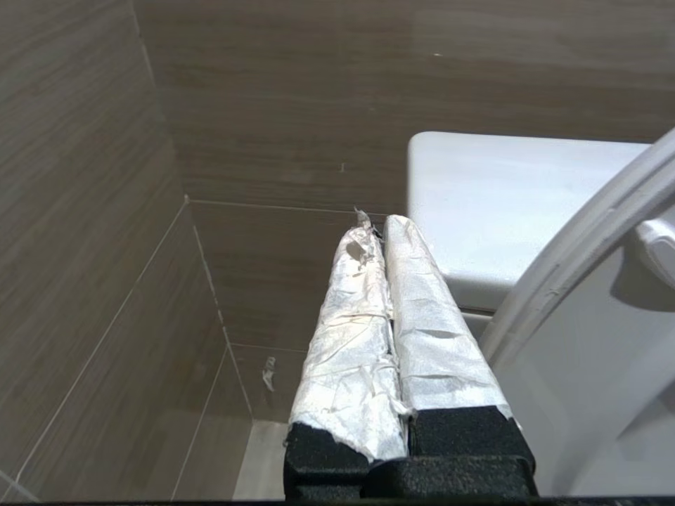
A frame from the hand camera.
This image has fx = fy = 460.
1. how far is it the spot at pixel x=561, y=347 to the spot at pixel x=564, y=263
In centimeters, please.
5.2cm
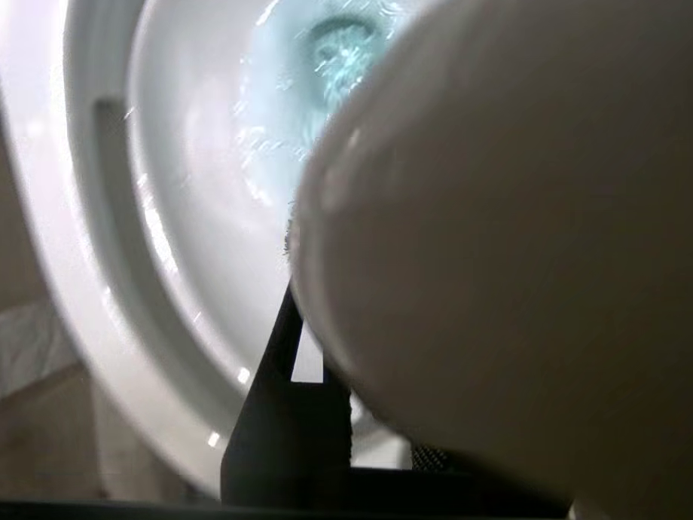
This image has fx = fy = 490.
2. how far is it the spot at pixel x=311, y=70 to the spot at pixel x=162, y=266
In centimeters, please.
22.5cm
